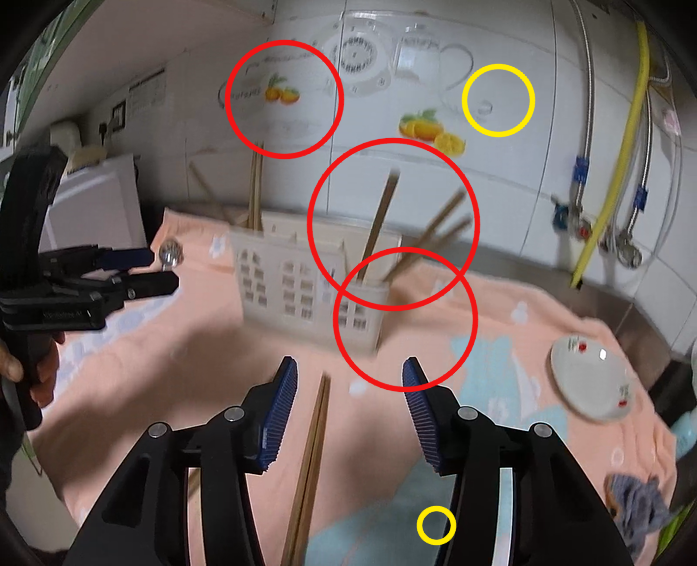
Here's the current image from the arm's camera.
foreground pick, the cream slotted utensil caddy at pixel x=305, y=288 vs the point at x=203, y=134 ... the cream slotted utensil caddy at pixel x=305, y=288
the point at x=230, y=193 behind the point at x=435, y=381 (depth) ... 0.153 m
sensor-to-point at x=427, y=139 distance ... 0.327 m
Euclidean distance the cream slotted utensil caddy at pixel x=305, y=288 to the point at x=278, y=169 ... 0.252 m
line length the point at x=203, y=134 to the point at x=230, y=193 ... 0.140 m
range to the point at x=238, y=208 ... 0.442 m
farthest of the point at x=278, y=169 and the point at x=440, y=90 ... the point at x=278, y=169
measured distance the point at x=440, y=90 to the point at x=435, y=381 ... 0.396 m
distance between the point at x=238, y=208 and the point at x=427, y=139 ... 0.340 m
